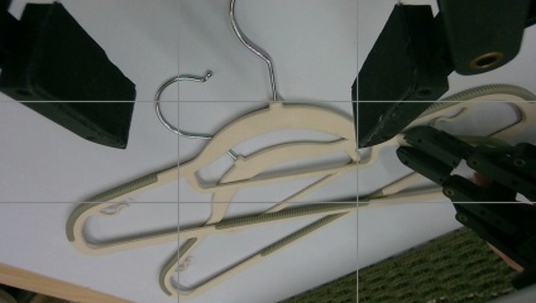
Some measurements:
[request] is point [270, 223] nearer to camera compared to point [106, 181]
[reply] No.
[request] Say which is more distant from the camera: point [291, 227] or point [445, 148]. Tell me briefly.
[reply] Probably point [291, 227].
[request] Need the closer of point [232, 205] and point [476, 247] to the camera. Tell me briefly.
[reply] Point [232, 205], it seems.
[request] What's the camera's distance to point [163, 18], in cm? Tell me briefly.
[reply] Roughly 14.9 centimeters.
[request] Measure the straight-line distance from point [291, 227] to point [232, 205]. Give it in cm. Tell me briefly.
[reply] approx 7.3 centimeters
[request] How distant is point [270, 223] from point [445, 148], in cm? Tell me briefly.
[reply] About 16.3 centimeters, straight-line.
